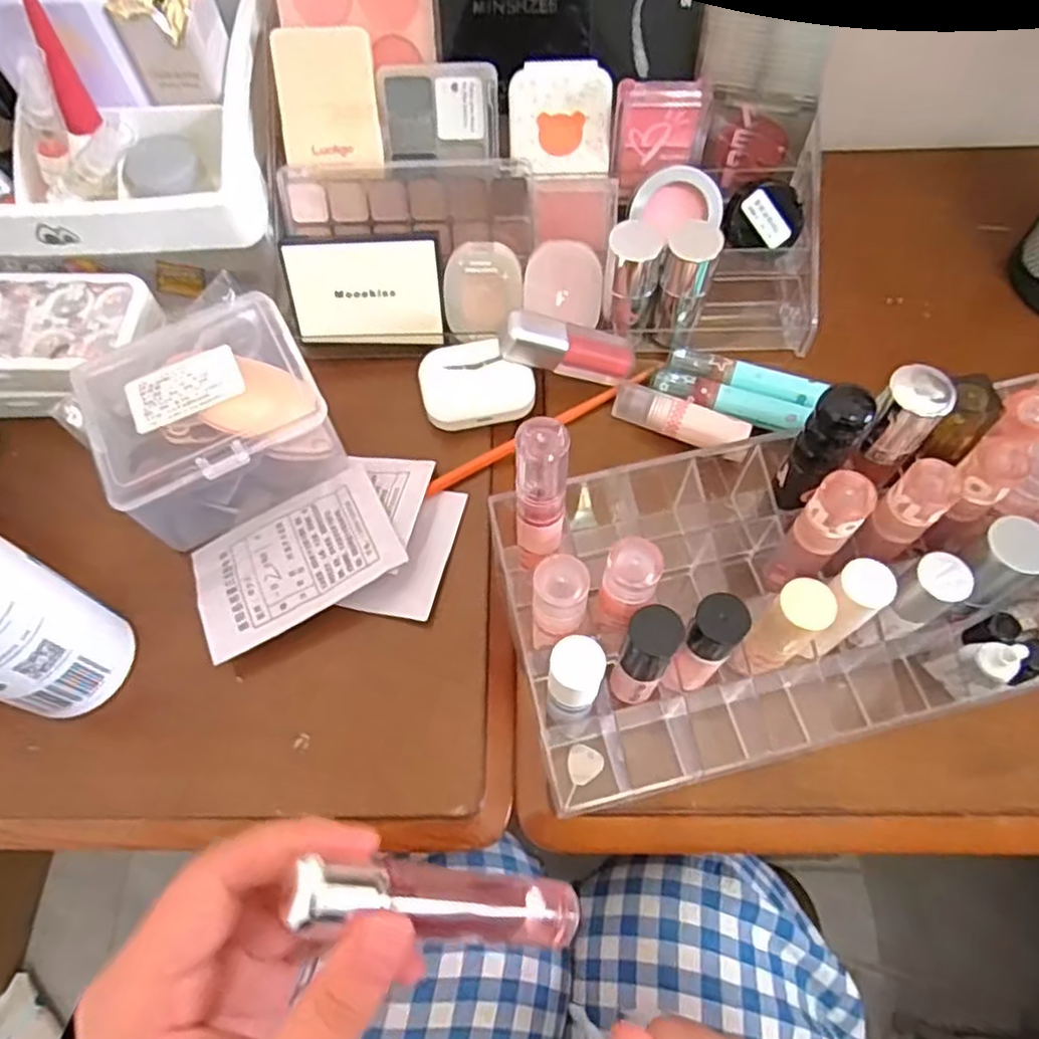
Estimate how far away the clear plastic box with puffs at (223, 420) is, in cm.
34.9
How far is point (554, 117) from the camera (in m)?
0.359
